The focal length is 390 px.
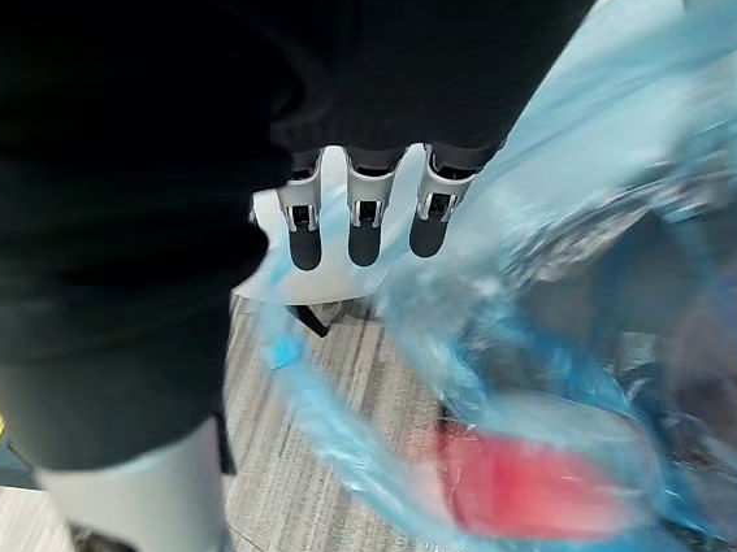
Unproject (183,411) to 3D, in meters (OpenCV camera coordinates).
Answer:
(-0.029, 0.021, 0.059)

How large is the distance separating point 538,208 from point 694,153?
0.074 meters

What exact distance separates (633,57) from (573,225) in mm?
86

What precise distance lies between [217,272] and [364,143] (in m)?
0.042

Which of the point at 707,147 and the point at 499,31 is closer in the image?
the point at 499,31

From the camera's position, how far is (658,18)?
0.196 meters

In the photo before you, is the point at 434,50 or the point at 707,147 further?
the point at 707,147

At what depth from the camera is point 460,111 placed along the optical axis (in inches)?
2.95

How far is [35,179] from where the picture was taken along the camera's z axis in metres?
0.042

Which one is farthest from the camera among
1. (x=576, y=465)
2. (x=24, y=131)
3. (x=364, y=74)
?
(x=576, y=465)

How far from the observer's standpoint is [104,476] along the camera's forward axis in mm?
58

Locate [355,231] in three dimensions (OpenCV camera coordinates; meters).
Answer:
(-0.005, -0.017, 0.155)

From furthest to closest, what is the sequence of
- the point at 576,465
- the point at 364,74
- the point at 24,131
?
the point at 576,465
the point at 364,74
the point at 24,131

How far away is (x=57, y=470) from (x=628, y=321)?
8.99 inches

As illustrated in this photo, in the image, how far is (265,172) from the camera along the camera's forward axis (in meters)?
0.058

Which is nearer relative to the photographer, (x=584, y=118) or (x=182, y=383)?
(x=182, y=383)

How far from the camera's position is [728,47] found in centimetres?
19.1

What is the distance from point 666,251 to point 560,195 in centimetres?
5.5

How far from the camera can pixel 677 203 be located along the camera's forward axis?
19.8cm

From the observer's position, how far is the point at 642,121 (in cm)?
19.8

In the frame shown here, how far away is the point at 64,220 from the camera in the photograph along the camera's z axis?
4.4 cm

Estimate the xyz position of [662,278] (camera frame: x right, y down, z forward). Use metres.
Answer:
(0.141, 0.001, 0.198)

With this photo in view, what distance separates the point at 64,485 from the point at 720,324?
9.54 inches
